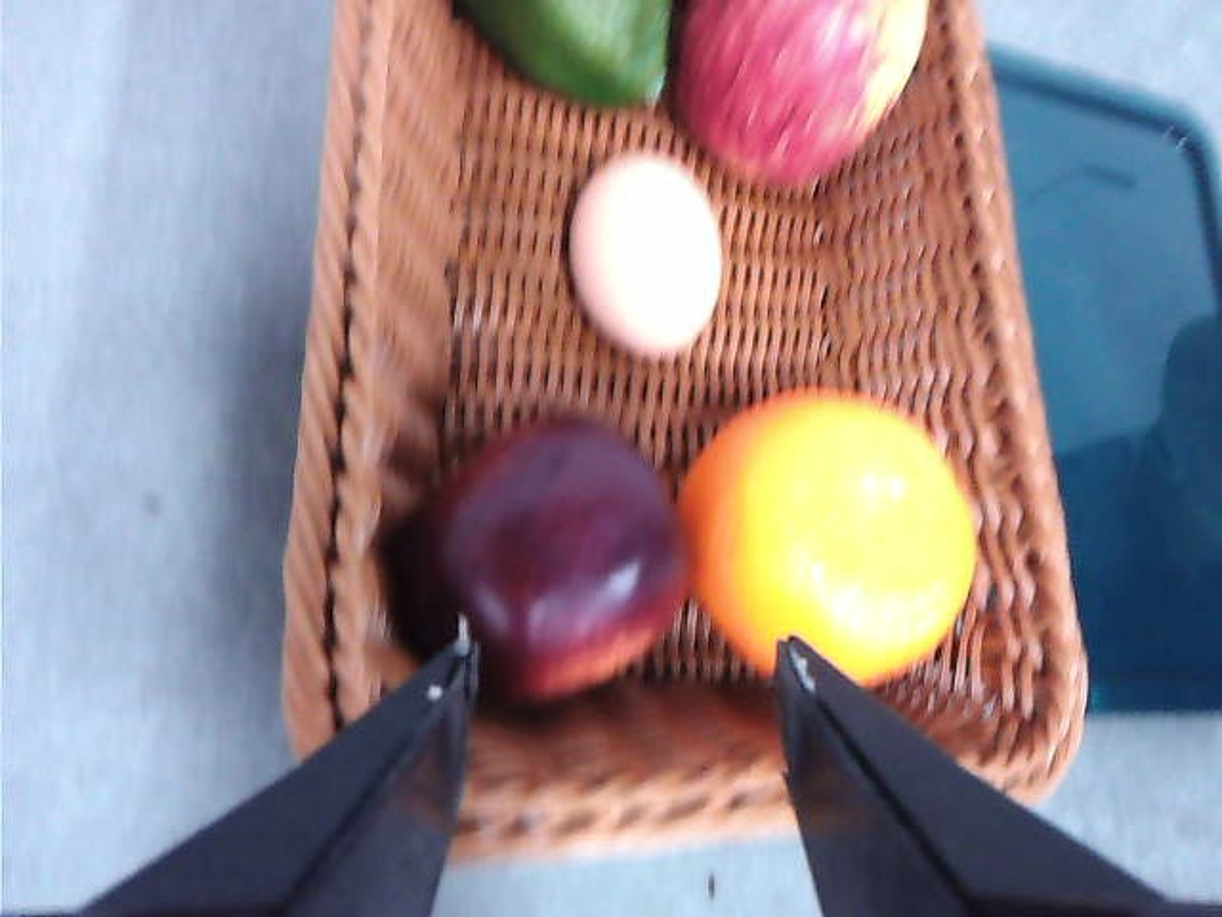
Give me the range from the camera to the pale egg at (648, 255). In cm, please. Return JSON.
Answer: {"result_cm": 23.9}
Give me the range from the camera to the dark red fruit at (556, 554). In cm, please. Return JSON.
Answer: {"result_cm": 18.2}
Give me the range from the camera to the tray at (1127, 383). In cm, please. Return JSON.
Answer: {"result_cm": 35.5}
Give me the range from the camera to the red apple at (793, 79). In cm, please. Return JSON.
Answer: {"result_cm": 24.8}
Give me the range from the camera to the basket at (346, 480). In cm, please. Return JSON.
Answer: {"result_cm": 17.9}
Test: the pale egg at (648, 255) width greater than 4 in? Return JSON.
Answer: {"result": false}
